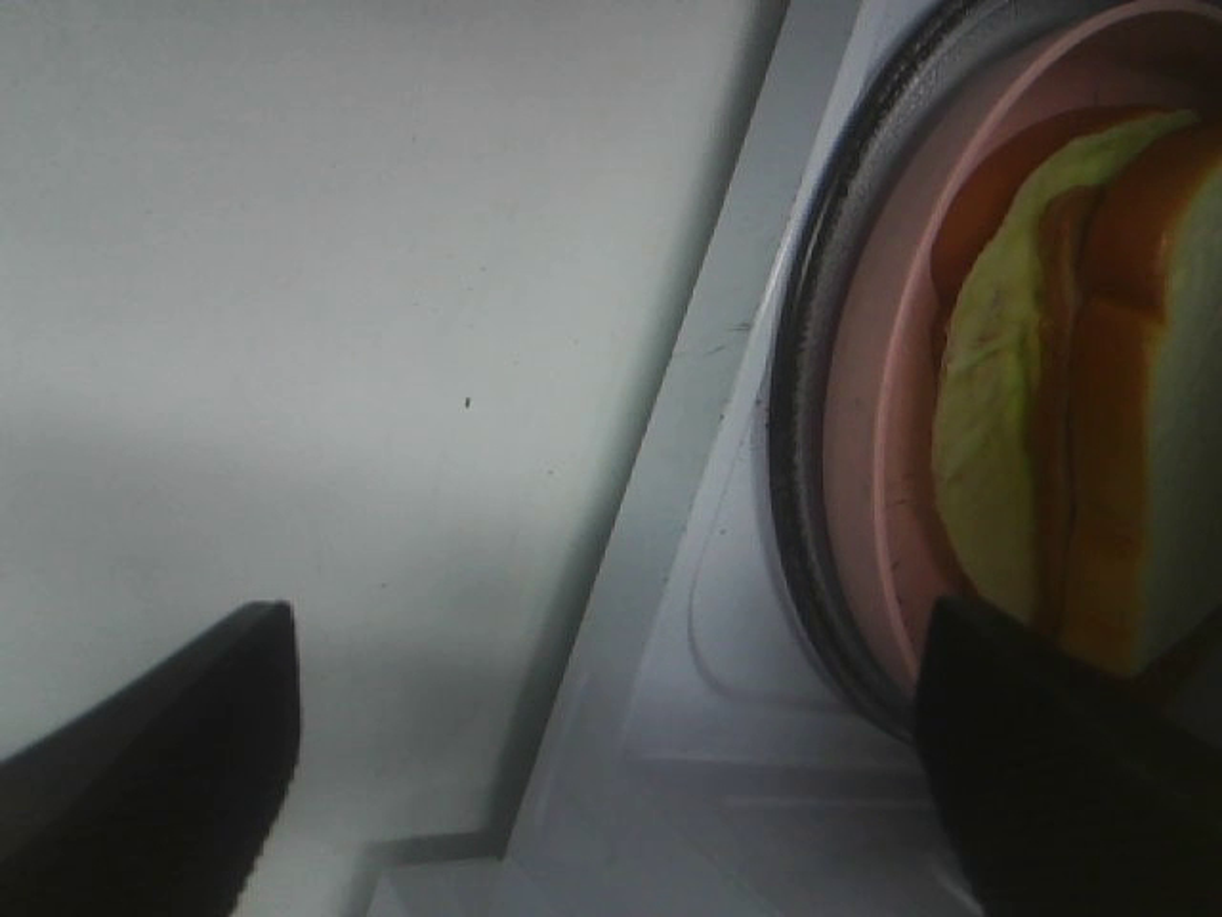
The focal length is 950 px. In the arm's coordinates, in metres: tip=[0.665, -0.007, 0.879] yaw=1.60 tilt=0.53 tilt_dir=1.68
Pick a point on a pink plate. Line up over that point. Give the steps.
Pink plate: at (1148, 52)
Spot straight below the gripper: (320, 397)
Error right in the picture: about 0.209 m
Error up in the picture: about 0.082 m
Picture right, in the arm's axes = (cos(yaw), sin(yaw)) = (cos(1.60), sin(1.60)) = (-0.029, 1.000)
Picture up, in the arm's axes = (-sin(yaw), cos(yaw)) = (-1.000, -0.029)
Move = error right * picture right + error up * picture up = 0.209 * (-0.029, 1.000) + 0.082 * (-1.000, -0.029) = (-0.088, 0.207) m
Target = tip + move = (0.665, -0.007) + (-0.088, 0.207) = (0.577, 0.200) m
Distance to move = sqrt((-0.088)^2 + 0.207^2) = 0.225 m
Lined up before the move (within 0.02 m)? 0.225 >= 0.02, so no
